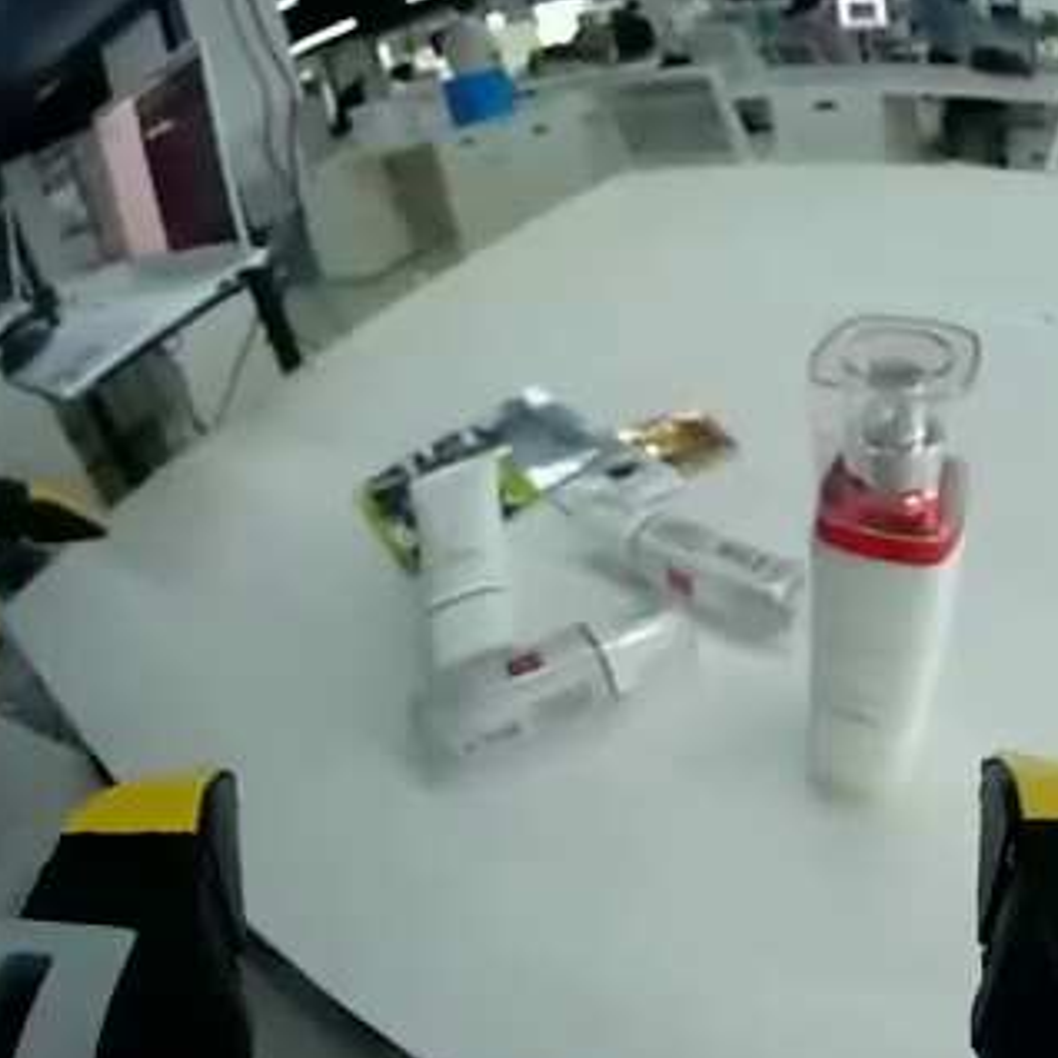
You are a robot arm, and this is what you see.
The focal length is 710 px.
(1) How long is the small bottle @ (490, 703) in reality? Round it.
Solution: 12 cm end to end.
(2) What's the depth to the white bottle @ (889, 530)? Round it.
Solution: Somewhere near 16 cm.
(3) What's the camera depth reading for the small bottle @ (490, 703)? Round it.
Solution: Estimated at 27 cm.
